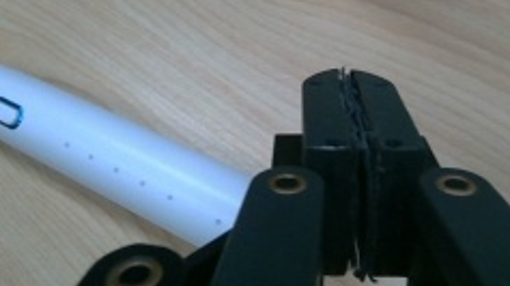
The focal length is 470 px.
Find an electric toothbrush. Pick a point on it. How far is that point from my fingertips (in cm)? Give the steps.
Where the fingertips would meet: pixel (341, 106), depth ≈ 11.2 cm
Electric toothbrush: pixel (177, 188), depth ≈ 13.3 cm
Forward = object depth - fingertip depth = 13.3 - 11.2 = 2.1 cm
Right of the fingertips ≈ -4.5 cm
Down from the fingertips ≈ 2.5 cm
Straight-line distance = √(forward² + right² + down²) = √(2.1² + (-4.5)² + 2.5²) = 5.6 cm
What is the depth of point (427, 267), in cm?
7.0
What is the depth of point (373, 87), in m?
0.10
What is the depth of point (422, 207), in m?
0.07
